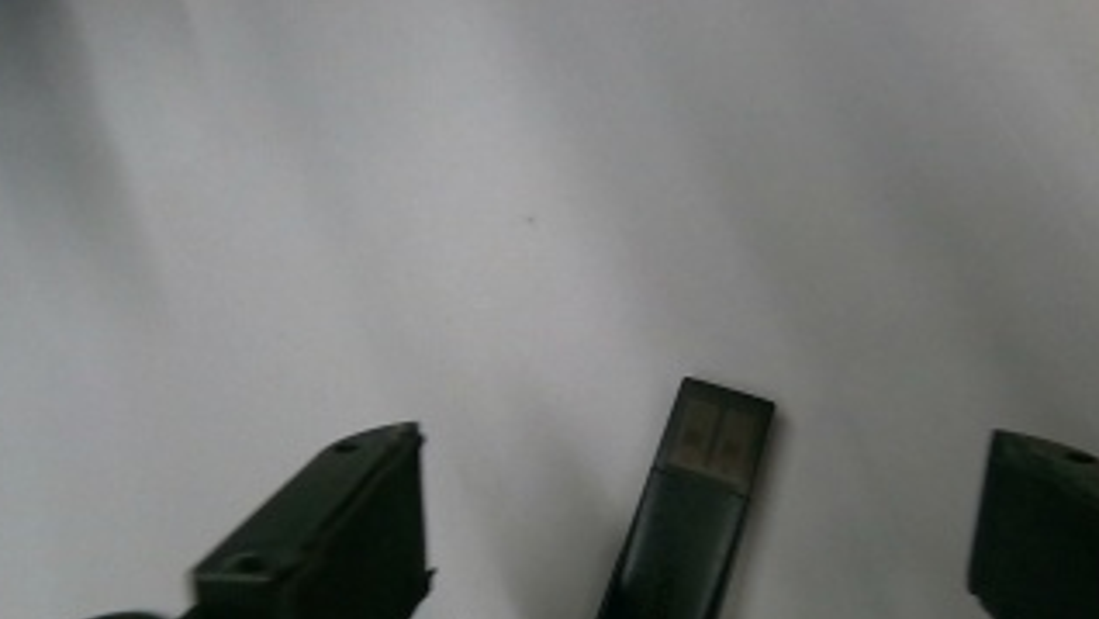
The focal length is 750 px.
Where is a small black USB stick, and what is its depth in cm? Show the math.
Location: (675, 596)
Opposite edges: (615, 565), (720, 600)
Span in pixels = √((720 − 615)² + (600 − 565)²) = 111 px
Real span ≈ 1.7 cm
Distance = focal length × real span / span in pixels = 750 × 1.7 / 111 = 11.5 cm
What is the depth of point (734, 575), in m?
0.123
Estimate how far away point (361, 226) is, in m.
0.144
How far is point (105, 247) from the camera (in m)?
0.148
